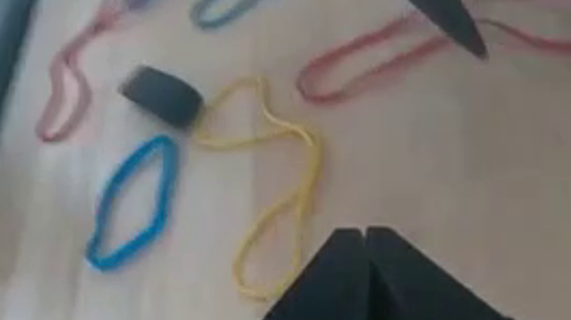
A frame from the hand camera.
depth of pixel [404, 314]	8.1 centimetres
real distance pixel [391, 74] to pixel [370, 129]	3.0 centimetres
pixel [370, 129] distance from viewpoint	29.0 centimetres
distance from pixel [155, 24] to pixel [511, 164]	25.2 centimetres
camera depth of pixel [391, 74]	30.3 centimetres
